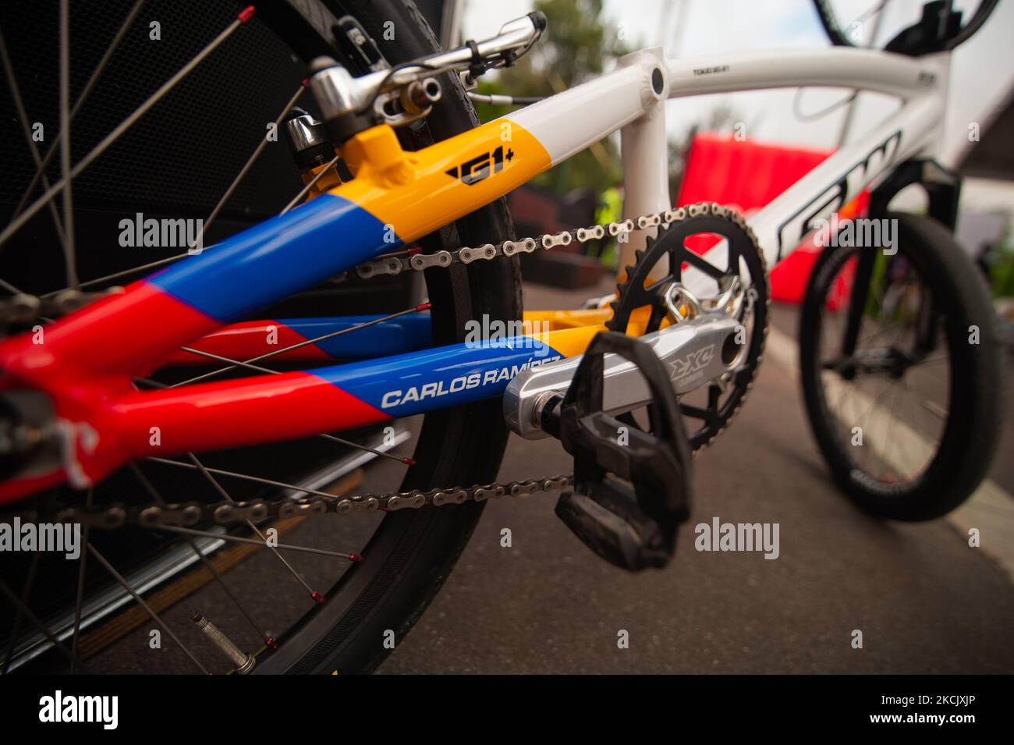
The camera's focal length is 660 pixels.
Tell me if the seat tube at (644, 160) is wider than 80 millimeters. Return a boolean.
False
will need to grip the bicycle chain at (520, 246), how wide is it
9 millimeters.
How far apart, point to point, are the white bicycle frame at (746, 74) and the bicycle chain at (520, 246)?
314 millimeters.
